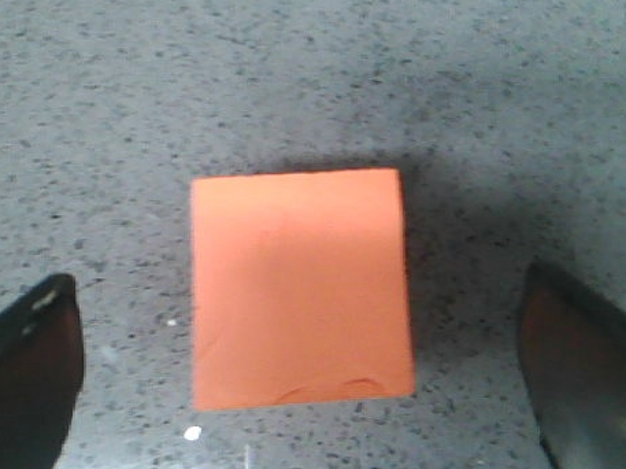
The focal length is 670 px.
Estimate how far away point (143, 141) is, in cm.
25.7
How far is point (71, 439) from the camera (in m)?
0.228
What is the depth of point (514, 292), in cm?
24.5
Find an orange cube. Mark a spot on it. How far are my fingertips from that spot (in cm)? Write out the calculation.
Where the fingertips would meet: at (315, 320), depth: about 11.7 cm
Orange cube: at (300, 307), depth: about 18.3 cm
Forward = object depth - fingertip depth = 18.3 - 11.7 = 6.6 cm
Right of the fingertips: about -0.2 cm
Down from the fingertips: about 1.5 cm
Distance = sqrt(forward^2 + right^2 + down^2) = sqrt(6.6^2 + (-0.2)^2 + 1.5^2) = 6.8 cm
